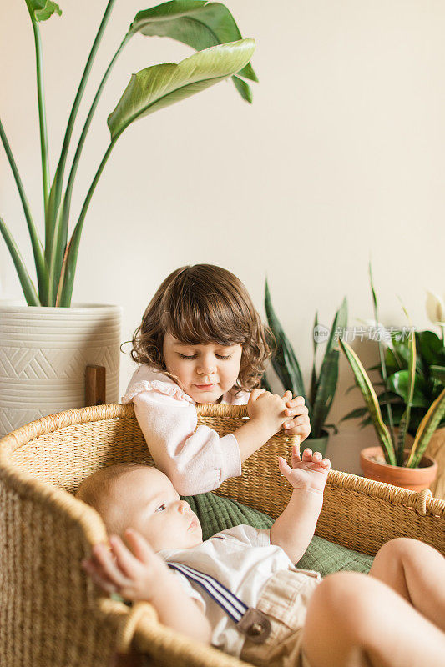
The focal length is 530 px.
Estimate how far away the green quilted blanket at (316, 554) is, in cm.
104.9
